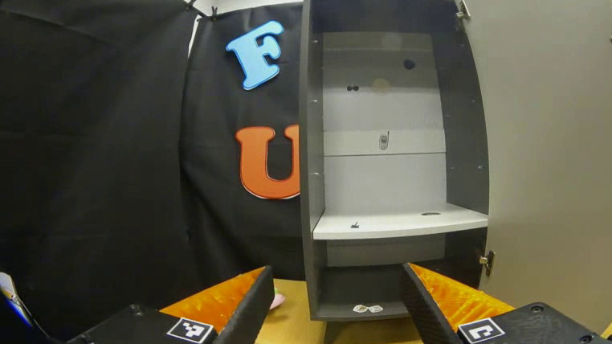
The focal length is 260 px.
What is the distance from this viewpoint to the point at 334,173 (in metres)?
0.690

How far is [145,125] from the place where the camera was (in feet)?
2.697

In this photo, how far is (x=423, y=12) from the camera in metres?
0.493

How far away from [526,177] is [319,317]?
464 mm

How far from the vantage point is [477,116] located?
1.415ft

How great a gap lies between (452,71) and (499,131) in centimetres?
27.3

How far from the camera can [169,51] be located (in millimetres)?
867

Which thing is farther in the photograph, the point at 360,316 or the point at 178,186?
the point at 178,186

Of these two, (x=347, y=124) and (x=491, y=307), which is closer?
(x=491, y=307)

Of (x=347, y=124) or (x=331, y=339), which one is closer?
(x=331, y=339)

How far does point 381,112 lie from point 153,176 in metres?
0.836

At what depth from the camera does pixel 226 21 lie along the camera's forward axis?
1010mm

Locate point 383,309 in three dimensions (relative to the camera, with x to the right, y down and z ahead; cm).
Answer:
(14.1, 31.7, 42.9)

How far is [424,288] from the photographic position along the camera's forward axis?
10.7cm

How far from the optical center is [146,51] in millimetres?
770

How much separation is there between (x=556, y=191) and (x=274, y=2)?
4.564ft

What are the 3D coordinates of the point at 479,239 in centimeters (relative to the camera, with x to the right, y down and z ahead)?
(34.7, 16.5, 42.5)
